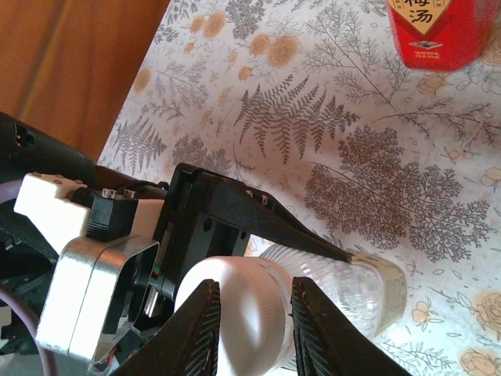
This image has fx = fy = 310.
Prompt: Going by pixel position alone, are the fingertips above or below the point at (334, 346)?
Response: In the shot, the fingertips are above the point at (334, 346).

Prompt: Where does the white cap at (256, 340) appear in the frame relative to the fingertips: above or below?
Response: The white cap at (256, 340) appears below the fingertips in the frame.

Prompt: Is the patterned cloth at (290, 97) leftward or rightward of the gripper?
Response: It's right for the patterned cloth at (290, 97).

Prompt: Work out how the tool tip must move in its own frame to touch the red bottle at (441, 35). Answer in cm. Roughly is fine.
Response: Shift 13 cm right, 7 cm up and 17 cm forward.

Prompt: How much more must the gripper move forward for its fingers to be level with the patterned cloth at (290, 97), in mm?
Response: 285 mm ahead.

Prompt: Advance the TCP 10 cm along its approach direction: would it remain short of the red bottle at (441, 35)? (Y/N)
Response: Y

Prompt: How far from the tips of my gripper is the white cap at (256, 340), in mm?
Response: The gap is 14 mm.

